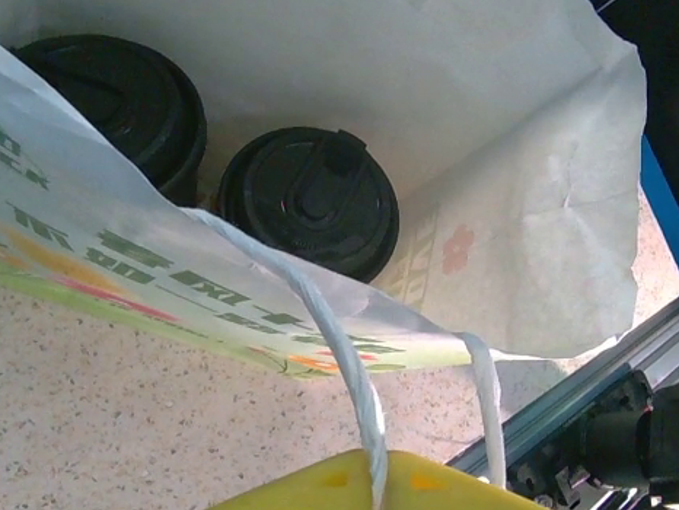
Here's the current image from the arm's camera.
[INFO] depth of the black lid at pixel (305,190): 260 millimeters.
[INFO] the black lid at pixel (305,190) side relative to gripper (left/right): Left.
